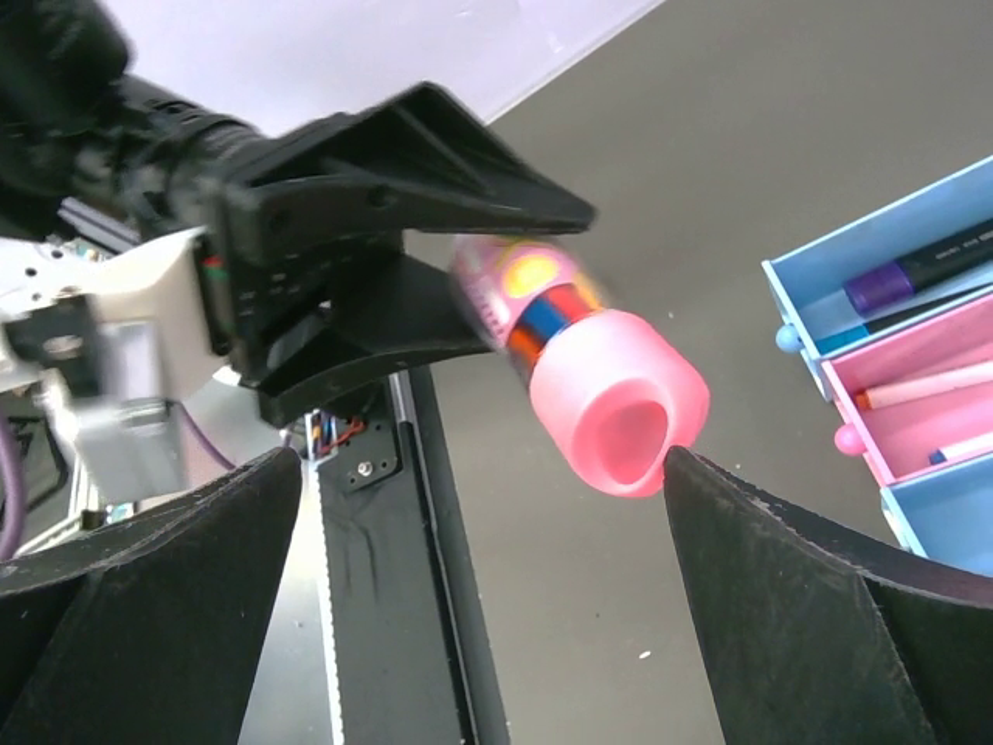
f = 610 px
(1) The purple-black marker within 63 centimeters of the fingers' ends? (yes/no)
Solution: yes
(2) What distance lies between the pink box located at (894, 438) and the tips of the gripper? A rough figure will do.
Solution: 34 centimeters
